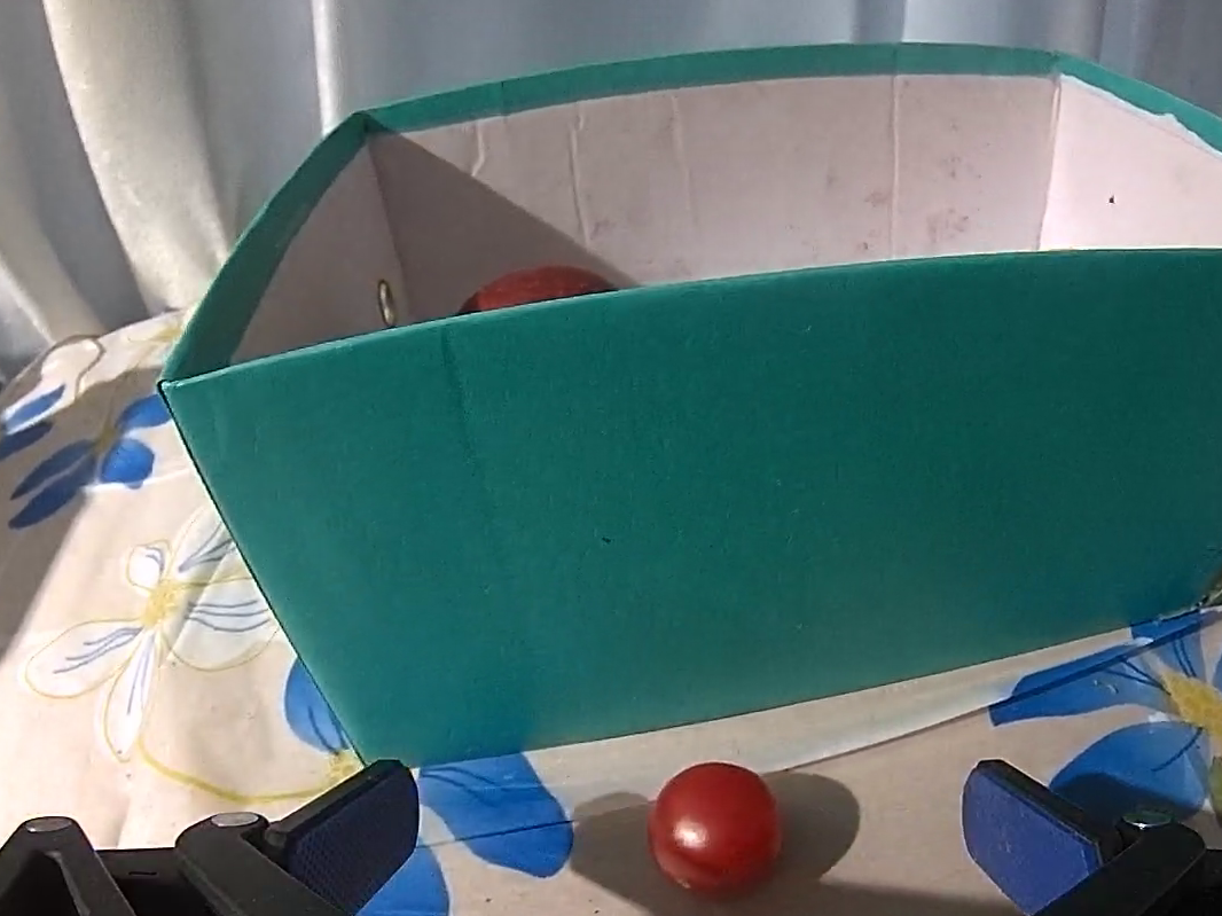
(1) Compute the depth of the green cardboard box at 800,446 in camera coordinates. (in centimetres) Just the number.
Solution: 14.5
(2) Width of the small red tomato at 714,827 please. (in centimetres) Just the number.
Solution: 2.6
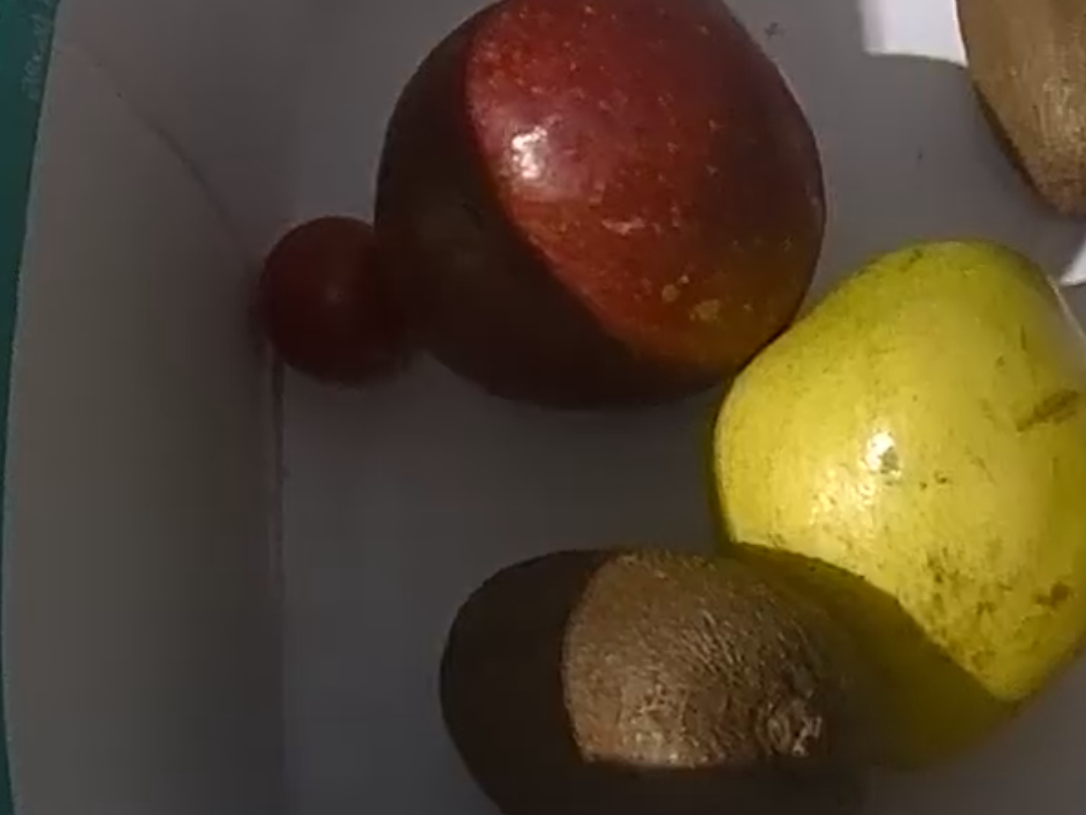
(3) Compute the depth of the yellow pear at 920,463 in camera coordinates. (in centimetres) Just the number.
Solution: 16.5
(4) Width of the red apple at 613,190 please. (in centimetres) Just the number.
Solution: 6.2
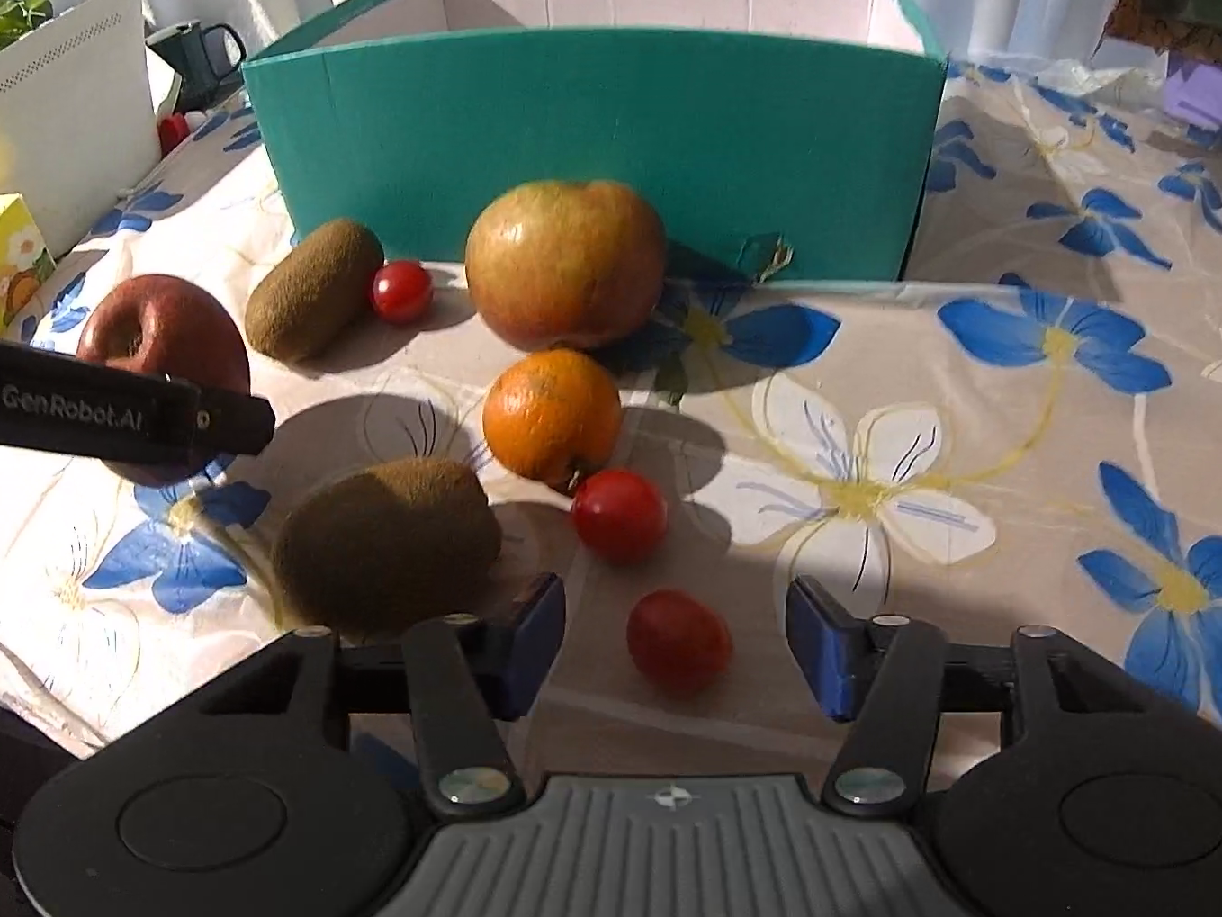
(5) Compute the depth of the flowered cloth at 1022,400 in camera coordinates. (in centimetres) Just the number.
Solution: 23.1
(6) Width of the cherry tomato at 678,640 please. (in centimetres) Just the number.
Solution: 2.9
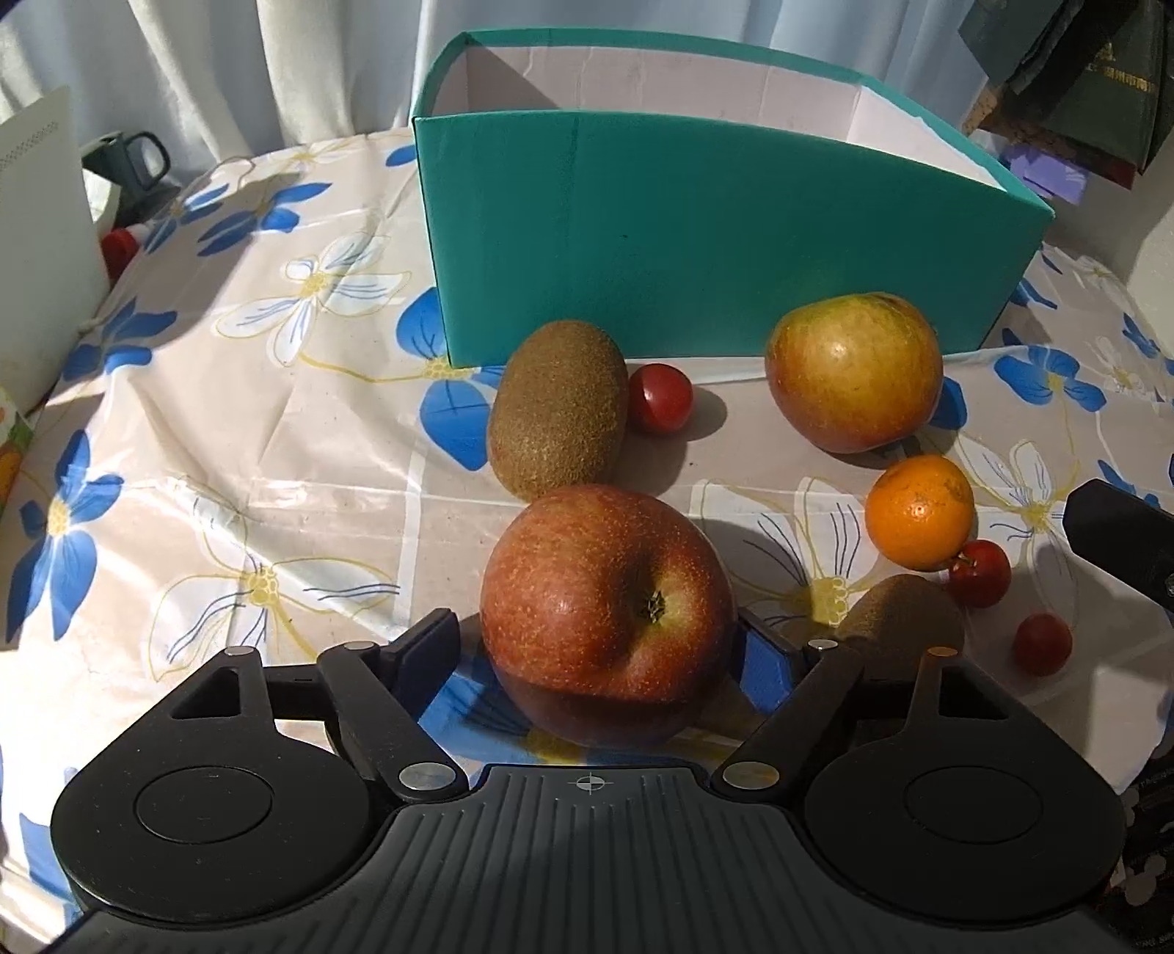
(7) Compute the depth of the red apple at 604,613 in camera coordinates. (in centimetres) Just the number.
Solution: 10.8
